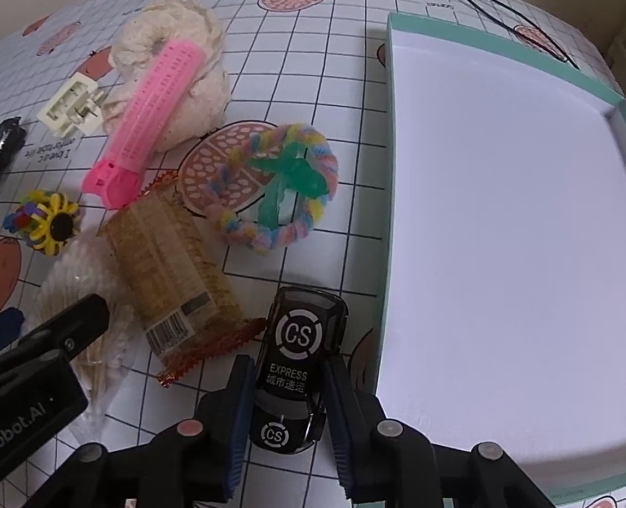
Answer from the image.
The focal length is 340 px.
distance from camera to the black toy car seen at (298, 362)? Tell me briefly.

Measured from the camera, the black toy car seen at (298, 362) is 12.1 centimeters away.

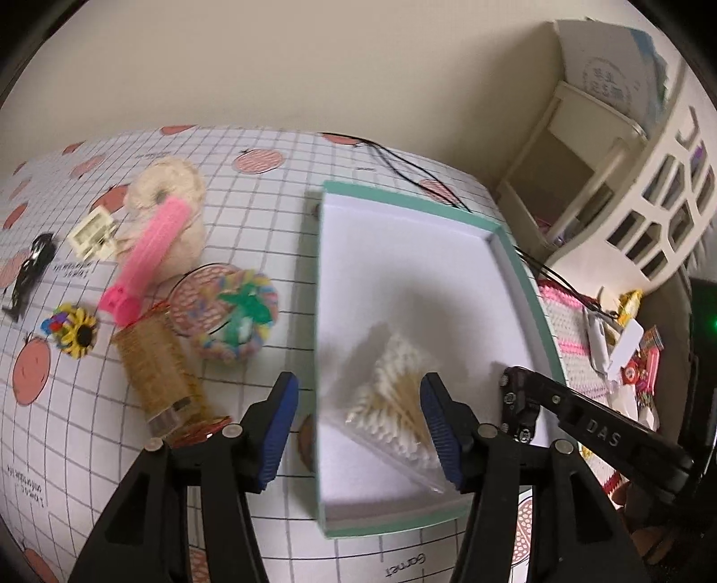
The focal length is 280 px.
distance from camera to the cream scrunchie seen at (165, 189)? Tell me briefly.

Measured from the camera, the cream scrunchie seen at (165, 189) is 19.3 centimeters away.

